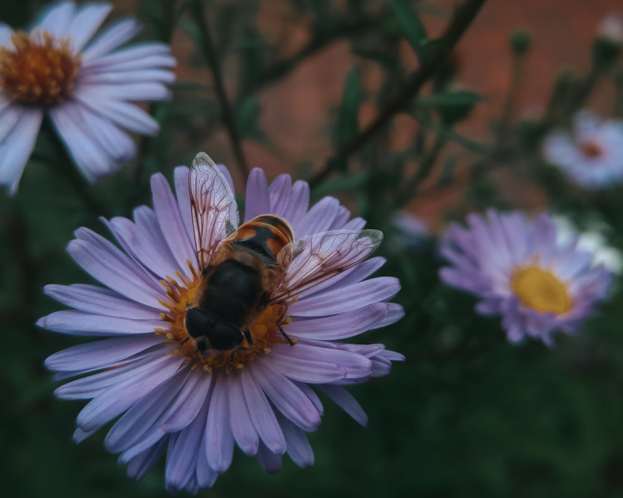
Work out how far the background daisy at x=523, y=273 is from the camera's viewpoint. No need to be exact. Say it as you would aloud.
Six inches
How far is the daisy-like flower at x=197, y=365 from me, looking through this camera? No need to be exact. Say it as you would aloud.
Five inches
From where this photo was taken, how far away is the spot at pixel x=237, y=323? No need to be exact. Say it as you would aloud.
Four inches
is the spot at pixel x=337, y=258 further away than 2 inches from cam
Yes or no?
Yes
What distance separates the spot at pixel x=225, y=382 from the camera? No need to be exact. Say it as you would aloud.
Five inches
